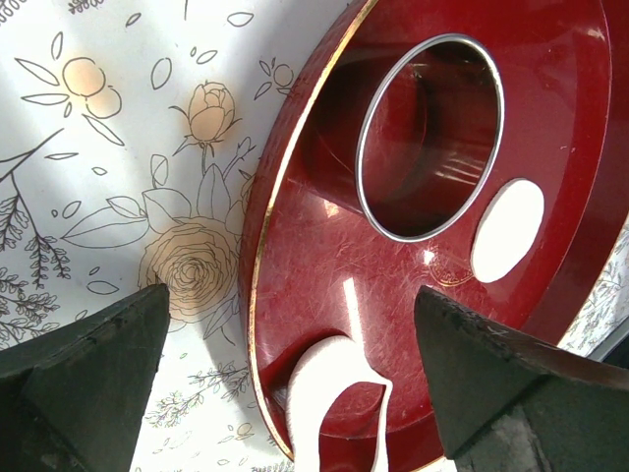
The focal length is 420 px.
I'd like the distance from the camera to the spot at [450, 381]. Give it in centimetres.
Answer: Depth: 11.3 cm.
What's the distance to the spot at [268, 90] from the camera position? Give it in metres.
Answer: Around 0.146 m.
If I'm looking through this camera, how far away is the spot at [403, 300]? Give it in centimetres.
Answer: The spot at [403, 300] sits about 23.0 cm away.
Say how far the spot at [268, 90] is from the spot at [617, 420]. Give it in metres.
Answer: That's roughly 0.129 m.
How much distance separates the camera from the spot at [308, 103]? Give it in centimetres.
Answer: Roughly 12.2 cm.
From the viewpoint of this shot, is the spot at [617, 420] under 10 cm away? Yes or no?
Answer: yes
